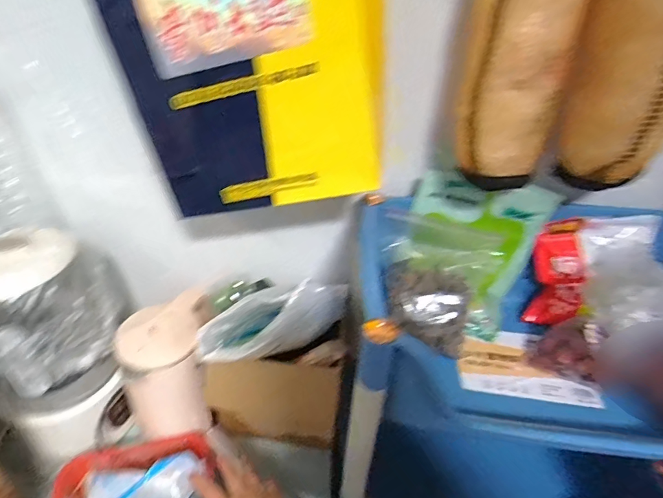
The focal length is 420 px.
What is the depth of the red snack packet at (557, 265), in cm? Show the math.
Endpoints: (569, 218), (549, 325)
Physical size ≈ 14.8 cm
Apparent size = sqrt((569 - 549)^2 + (325 - 218)^2) = 109 px
Depth = focal length * physical size / apparent size = 420 * 14.8 / 109 = 57.0 cm
